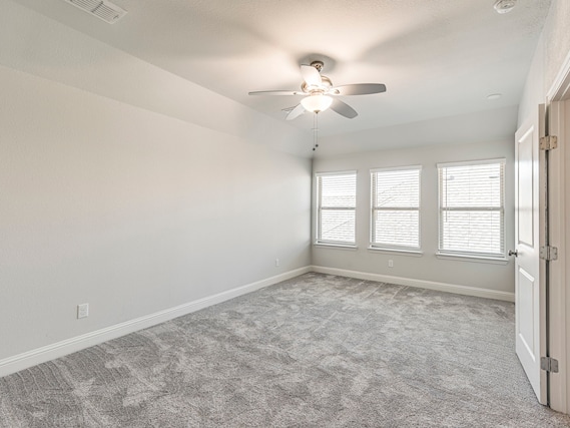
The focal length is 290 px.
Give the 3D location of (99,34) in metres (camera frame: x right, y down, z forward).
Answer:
(-1.50, -1.46, 2.44)

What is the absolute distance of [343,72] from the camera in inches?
117

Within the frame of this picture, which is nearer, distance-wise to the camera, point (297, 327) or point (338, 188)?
point (297, 327)

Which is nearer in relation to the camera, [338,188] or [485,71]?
[485,71]

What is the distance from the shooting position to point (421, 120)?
14.3ft

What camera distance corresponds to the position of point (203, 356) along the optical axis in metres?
2.70

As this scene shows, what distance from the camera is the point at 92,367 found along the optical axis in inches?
99.9

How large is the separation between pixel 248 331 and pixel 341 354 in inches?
42.2

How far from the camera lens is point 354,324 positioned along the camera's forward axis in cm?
344

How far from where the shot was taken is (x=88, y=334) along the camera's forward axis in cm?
293

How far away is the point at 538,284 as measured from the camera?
6.33 ft

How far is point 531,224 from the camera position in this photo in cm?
209

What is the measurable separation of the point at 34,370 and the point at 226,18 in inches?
127

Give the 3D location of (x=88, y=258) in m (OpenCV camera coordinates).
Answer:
(-1.93, 0.43, 2.96)

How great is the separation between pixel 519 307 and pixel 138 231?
12.7 ft

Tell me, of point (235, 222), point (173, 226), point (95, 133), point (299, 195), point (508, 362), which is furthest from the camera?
point (299, 195)

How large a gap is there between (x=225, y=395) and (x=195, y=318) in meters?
1.67

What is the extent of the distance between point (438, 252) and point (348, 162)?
2367 mm

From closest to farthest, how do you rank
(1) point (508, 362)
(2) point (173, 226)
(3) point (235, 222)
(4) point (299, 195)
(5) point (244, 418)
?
(5) point (244, 418), (1) point (508, 362), (2) point (173, 226), (3) point (235, 222), (4) point (299, 195)

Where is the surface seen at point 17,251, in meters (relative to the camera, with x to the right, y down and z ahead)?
(-2.23, 0.31, 2.54)

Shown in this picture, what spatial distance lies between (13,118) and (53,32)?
0.78 meters

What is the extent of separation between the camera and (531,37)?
2286mm

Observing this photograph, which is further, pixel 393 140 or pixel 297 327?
pixel 393 140
